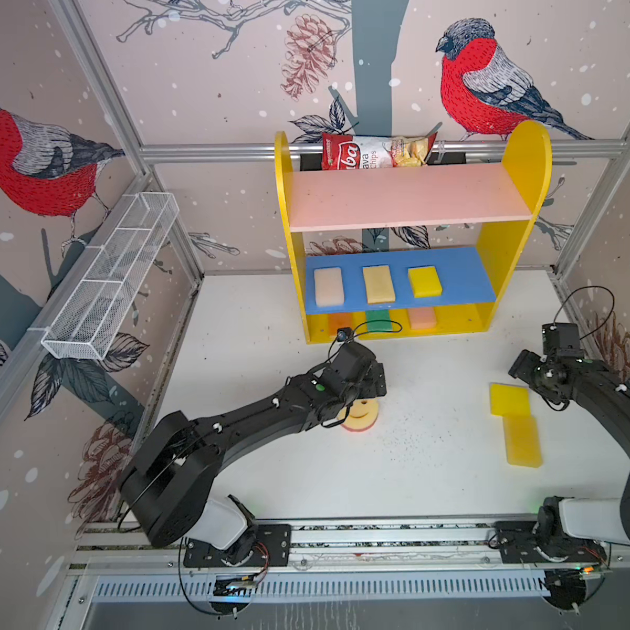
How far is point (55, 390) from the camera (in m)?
0.713
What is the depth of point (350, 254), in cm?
123.0
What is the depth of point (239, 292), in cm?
120.3
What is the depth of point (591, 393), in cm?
58.7
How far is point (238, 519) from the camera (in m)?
0.617
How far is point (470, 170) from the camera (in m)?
0.885
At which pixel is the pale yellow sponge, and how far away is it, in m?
(380, 287), 0.980 m
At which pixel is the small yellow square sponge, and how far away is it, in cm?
(425, 281), 99.7 cm
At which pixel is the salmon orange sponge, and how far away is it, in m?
(421, 318), 1.067 m
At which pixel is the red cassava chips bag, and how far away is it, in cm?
(339, 151), 87.9 cm
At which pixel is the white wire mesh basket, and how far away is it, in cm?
(93, 317), 72.5 cm
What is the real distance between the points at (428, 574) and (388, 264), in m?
0.687
